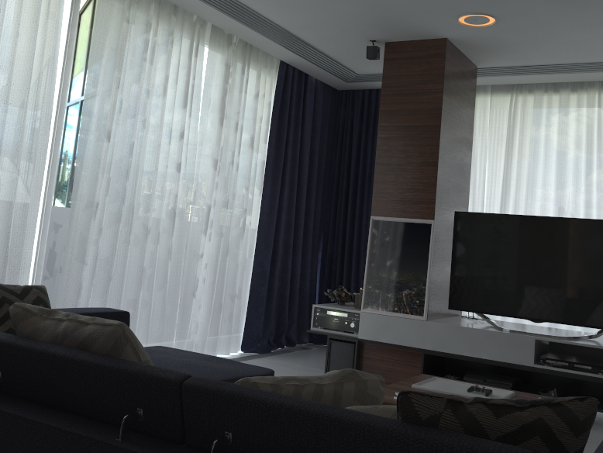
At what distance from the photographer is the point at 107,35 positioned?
4343mm

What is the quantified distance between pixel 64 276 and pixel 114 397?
103 inches

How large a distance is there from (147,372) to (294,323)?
15.6 ft

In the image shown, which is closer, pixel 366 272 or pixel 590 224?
pixel 590 224

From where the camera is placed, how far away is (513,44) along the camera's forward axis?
16.1ft

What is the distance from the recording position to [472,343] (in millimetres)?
4628

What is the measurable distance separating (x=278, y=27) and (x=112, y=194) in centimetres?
174

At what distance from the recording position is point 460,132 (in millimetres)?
5272

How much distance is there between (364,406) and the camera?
1597mm

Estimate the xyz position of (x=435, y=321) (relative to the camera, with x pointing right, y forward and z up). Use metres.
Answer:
(0.93, 4.85, -0.66)

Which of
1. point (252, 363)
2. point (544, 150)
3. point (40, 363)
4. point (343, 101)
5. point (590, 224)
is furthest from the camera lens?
point (343, 101)

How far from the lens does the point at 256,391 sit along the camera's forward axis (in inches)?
63.8

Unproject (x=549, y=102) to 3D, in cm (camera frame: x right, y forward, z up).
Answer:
(220, 596, 110)

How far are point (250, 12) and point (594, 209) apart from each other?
10.9ft

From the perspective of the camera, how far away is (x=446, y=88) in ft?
16.3

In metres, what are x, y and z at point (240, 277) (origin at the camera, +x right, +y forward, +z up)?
(-0.51, 5.82, -0.42)

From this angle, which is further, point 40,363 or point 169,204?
point 169,204

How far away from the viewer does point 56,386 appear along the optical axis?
193cm

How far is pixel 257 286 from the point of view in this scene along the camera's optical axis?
5.99 meters

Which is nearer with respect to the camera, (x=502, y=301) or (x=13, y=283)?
(x=13, y=283)

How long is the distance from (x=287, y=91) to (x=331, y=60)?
0.54 metres

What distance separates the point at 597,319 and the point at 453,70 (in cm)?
202

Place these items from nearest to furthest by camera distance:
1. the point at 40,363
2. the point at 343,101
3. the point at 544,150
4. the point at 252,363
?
the point at 40,363 < the point at 252,363 < the point at 544,150 < the point at 343,101
